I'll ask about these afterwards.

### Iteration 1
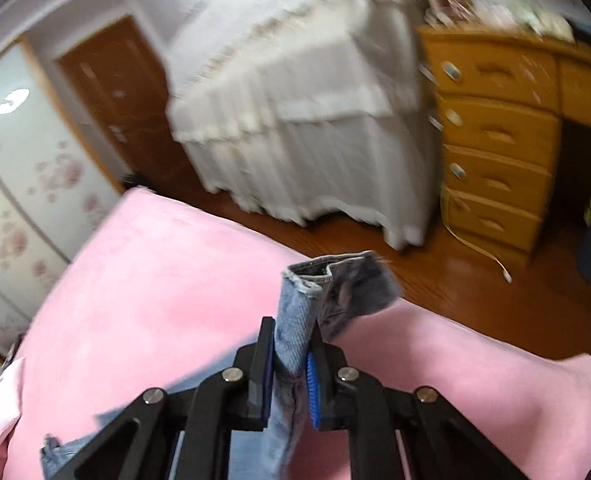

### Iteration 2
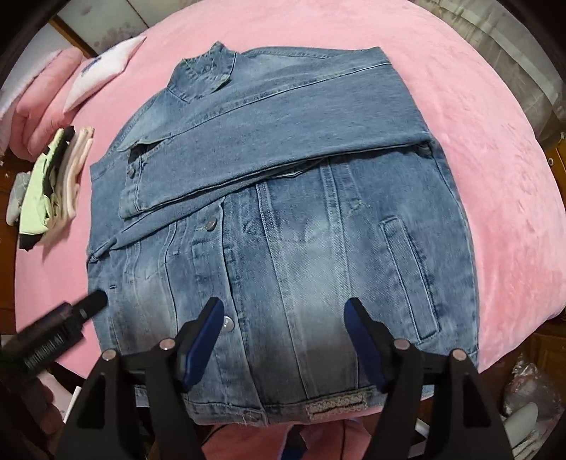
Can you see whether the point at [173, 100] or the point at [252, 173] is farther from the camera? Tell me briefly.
The point at [173, 100] lies farther out.
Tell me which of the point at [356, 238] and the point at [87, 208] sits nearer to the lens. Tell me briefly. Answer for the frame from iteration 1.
The point at [356, 238] is the nearer one.
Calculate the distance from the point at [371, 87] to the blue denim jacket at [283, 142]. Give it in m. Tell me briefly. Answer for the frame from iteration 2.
My estimate is 0.147 metres.
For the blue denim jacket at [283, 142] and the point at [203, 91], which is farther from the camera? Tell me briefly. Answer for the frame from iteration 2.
I'd go with the point at [203, 91].
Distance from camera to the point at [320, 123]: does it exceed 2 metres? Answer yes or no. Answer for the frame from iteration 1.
no
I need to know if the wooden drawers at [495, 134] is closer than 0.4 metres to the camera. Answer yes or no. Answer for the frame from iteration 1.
no
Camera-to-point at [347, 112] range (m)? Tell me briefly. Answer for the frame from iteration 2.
It's about 0.207 metres away.
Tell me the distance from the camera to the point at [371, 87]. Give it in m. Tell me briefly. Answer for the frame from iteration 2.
Estimated at 0.202 metres.
